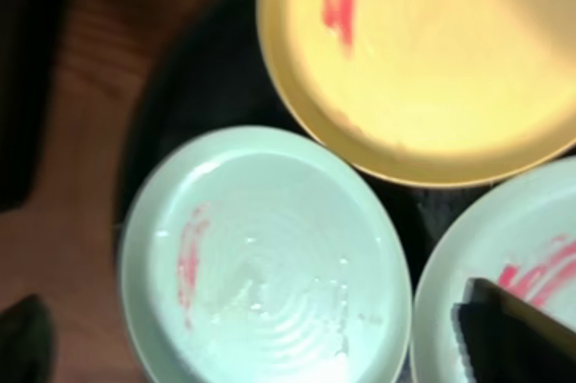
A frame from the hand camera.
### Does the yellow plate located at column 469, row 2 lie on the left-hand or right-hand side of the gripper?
Right

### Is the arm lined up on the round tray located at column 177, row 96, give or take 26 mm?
No

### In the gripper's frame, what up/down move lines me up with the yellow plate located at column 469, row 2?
Up 29 mm

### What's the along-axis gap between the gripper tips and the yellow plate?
Approximately 185 mm

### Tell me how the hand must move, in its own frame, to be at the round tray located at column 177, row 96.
Left 46 mm; down 45 mm; forward 256 mm

